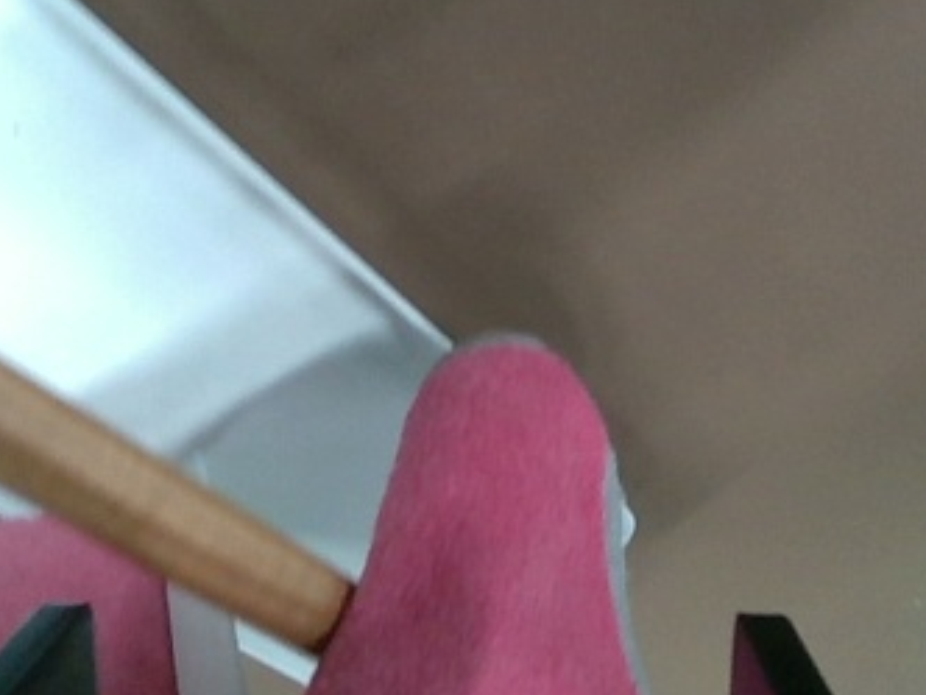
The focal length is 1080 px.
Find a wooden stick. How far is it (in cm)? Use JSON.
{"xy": [32, 422], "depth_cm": 14.4}
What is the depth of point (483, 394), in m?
0.22
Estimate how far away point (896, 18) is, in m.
0.28
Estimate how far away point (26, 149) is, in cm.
22.5
